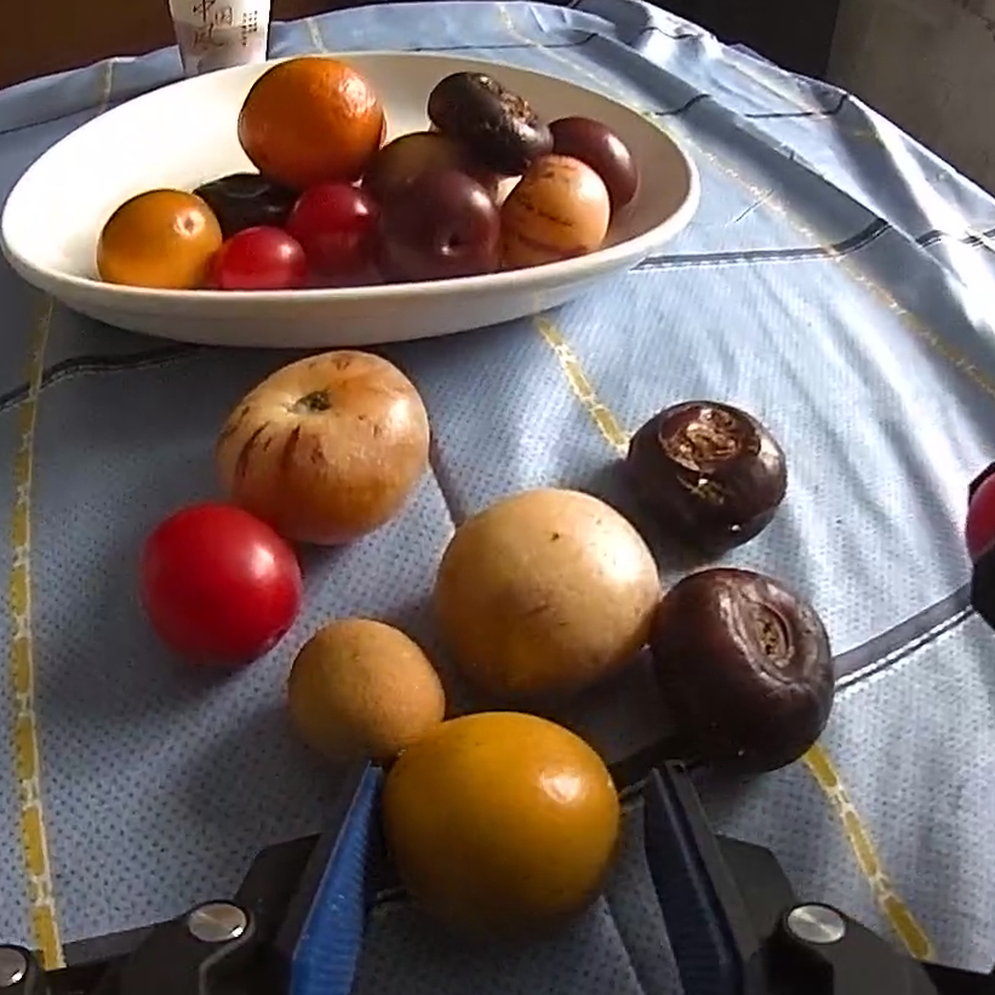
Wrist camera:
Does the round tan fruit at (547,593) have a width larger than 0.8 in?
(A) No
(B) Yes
B
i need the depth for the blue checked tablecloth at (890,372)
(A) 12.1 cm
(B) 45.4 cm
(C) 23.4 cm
C
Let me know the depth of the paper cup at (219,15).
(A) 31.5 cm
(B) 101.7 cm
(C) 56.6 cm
A
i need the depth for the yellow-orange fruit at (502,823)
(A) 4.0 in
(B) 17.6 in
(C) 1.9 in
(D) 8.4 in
A
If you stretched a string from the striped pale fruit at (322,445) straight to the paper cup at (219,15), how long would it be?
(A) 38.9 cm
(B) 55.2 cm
A
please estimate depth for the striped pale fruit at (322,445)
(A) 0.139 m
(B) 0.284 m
A
